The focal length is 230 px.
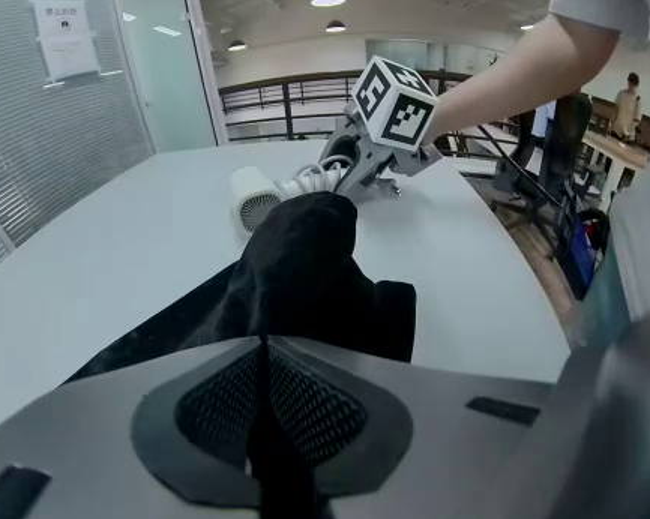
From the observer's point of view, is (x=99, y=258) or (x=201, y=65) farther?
(x=201, y=65)

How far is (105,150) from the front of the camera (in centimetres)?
72.6

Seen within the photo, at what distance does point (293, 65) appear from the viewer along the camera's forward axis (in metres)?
3.452

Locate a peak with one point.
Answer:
(305, 246)

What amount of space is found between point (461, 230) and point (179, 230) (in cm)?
41.4

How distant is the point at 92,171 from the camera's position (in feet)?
2.236

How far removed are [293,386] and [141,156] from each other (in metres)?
1.571

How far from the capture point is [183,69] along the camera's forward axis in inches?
47.55

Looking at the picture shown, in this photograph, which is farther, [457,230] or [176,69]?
[176,69]

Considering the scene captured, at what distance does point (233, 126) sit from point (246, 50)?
96.56 inches

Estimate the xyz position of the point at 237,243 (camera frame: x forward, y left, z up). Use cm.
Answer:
(27.8, 11.2, 1.9)

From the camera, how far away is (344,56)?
3524mm

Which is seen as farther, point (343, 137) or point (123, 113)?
point (123, 113)

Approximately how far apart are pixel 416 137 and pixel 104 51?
4.998 ft

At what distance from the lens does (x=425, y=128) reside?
23.5 cm

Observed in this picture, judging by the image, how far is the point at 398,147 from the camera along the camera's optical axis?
0.812ft

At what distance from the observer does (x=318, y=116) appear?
2475mm

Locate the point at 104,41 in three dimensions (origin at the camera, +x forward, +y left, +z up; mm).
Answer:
(458, 1063, 1123)
